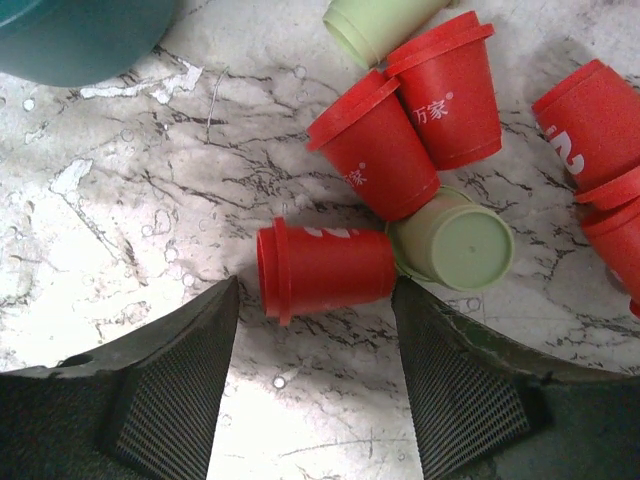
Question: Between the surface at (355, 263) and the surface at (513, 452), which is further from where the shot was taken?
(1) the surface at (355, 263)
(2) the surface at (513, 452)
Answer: 1

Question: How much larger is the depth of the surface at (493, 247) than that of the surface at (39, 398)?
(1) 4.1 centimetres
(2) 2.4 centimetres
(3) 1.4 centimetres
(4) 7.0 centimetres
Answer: 4

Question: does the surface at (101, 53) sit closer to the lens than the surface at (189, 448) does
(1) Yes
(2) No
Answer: 2

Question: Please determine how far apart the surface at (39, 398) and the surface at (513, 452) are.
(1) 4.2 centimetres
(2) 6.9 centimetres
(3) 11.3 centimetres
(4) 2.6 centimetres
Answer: 2

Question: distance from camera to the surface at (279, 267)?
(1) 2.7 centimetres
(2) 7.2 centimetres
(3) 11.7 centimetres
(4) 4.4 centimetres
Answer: 3

